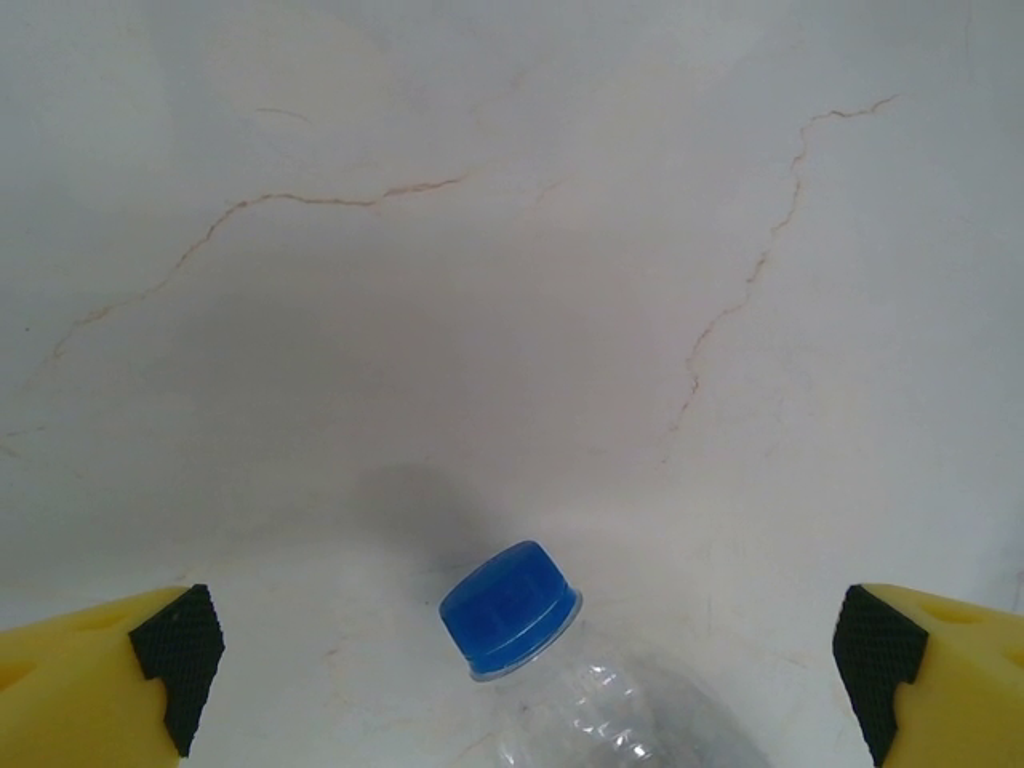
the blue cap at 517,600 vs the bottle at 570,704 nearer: the blue cap
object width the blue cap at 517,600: 1.1 inches
